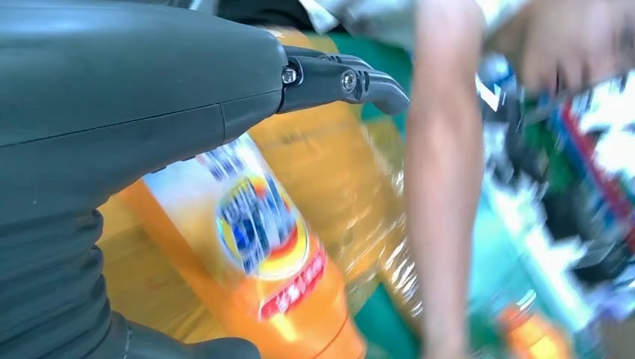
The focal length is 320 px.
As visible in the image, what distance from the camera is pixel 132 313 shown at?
183 mm

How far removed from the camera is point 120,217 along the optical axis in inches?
7.92

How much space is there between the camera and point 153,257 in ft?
0.667
